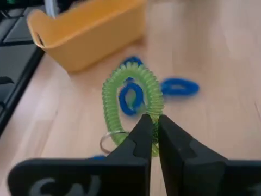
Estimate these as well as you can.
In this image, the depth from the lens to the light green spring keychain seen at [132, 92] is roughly 28 cm.
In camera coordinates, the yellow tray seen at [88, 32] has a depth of 28 cm.
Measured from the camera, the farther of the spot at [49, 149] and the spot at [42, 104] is the spot at [42, 104].
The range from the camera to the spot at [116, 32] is 31 cm.
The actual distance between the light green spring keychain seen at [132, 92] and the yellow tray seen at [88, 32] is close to 12 cm.
